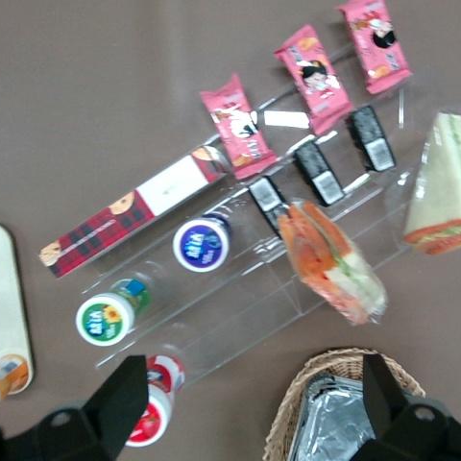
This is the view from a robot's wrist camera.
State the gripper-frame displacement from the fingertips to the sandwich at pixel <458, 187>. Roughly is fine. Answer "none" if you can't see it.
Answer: Seen from the gripper's frame, the fingertips reach the sandwich at pixel <458, 187> by moving 16 cm right, 7 cm up and 17 cm forward.
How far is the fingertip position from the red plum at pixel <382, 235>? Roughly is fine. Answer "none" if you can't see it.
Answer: none
